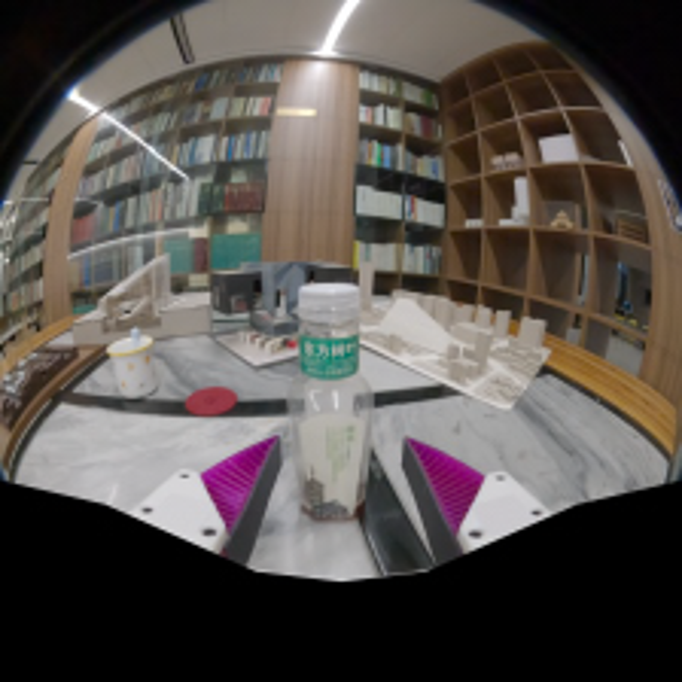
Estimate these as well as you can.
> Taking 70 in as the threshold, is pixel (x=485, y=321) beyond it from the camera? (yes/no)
No.
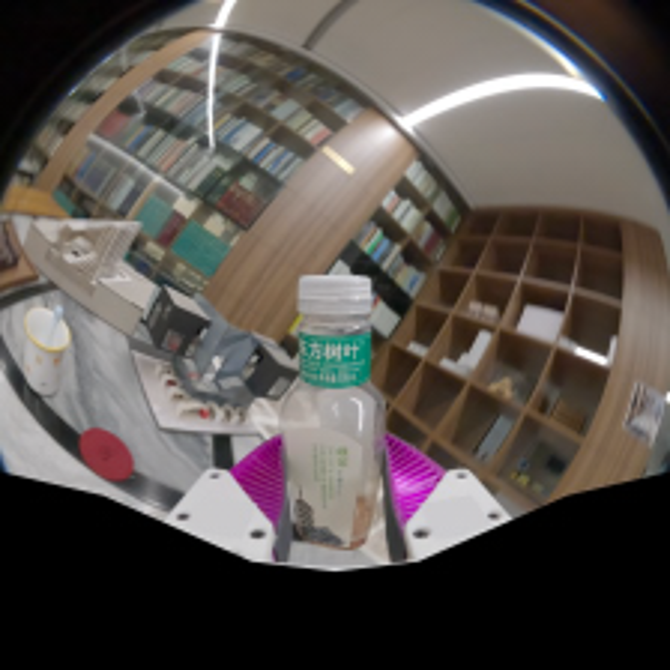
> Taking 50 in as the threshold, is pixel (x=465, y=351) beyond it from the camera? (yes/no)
Yes.
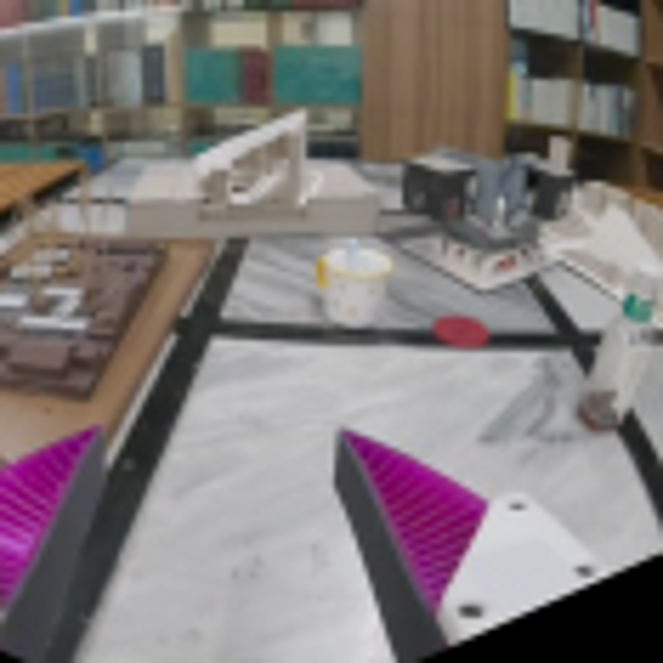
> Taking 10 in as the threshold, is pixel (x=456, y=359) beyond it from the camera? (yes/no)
Yes.
